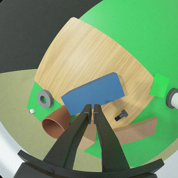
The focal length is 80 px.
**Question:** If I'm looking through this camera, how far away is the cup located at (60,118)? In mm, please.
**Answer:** 194 mm

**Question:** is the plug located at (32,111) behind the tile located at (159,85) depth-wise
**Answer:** yes

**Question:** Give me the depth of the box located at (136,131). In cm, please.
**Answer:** 24.3 cm

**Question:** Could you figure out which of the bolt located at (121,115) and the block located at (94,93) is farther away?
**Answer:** the bolt

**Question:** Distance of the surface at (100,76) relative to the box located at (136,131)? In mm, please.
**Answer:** 244 mm

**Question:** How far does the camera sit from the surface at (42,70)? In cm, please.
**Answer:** 26.2 cm

